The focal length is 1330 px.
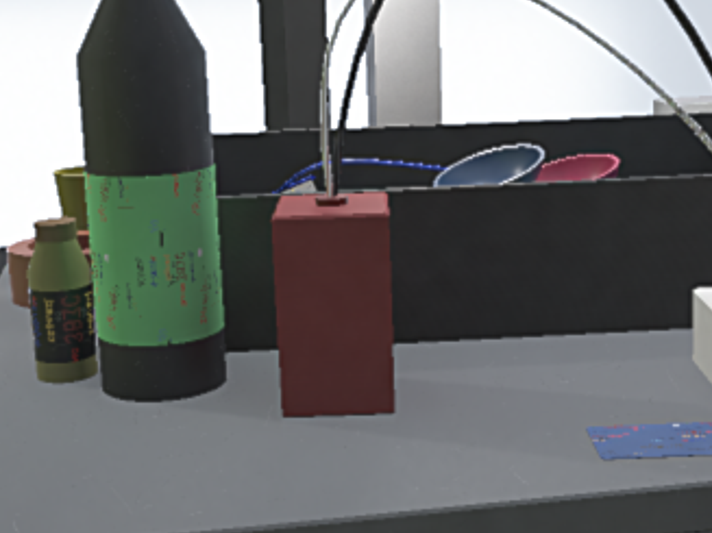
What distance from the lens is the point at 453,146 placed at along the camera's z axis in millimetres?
1383

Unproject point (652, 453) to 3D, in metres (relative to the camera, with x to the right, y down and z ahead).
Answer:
(0.173, 0.110, 0.775)

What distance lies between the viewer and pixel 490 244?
1.00 m

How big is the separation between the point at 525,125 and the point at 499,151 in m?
0.18

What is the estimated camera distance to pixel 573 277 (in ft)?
3.33

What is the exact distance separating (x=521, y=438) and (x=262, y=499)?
0.563ft

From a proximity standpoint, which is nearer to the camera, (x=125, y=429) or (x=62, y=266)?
(x=125, y=429)

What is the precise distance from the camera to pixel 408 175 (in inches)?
54.63

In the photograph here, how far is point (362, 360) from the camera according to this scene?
0.85m

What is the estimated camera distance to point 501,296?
1.01 m

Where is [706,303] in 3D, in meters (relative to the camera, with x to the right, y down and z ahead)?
(0.238, 0.025, 0.897)

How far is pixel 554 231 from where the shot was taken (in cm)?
100.5

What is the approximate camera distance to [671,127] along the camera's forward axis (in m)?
1.39

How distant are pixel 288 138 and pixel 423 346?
43.0cm

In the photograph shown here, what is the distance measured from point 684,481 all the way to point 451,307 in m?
0.31
